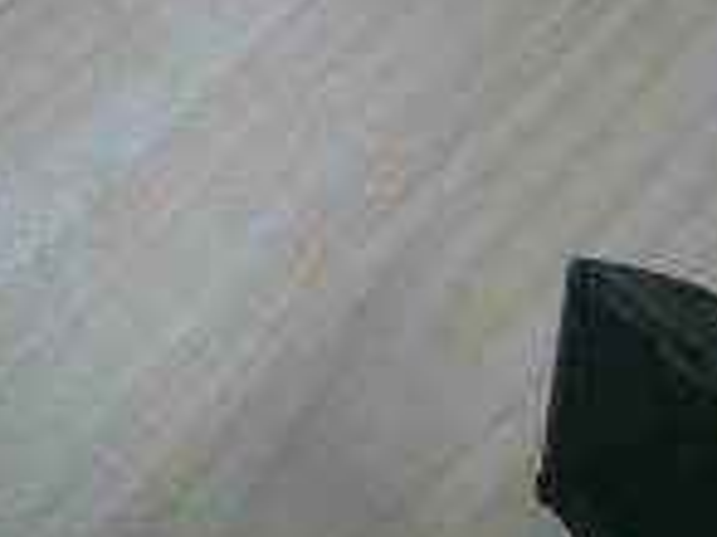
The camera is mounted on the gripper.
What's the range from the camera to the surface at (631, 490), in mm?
Approx. 90 millimeters.
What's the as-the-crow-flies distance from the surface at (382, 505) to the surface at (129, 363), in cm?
Approx. 3.3 centimeters.
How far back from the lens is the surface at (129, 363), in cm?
Approx. 12.1 centimeters.
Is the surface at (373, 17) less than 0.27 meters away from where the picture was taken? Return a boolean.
True
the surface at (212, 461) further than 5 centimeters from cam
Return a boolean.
True
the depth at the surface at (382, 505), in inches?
Approx. 4.8 inches.
